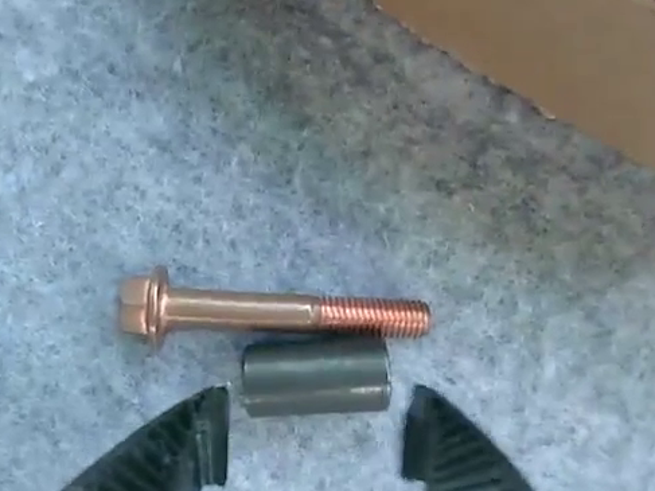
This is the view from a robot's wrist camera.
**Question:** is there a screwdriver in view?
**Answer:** no, there isn't

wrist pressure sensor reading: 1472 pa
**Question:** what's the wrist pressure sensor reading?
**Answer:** 1472 pa

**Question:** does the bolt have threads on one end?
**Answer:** yes, one end of the bolt is threaded.

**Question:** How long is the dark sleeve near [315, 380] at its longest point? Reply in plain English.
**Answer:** It's 36 millimeters long.

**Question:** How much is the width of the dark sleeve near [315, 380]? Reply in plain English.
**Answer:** 18 millimeters

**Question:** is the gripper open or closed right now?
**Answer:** the gripper is open.

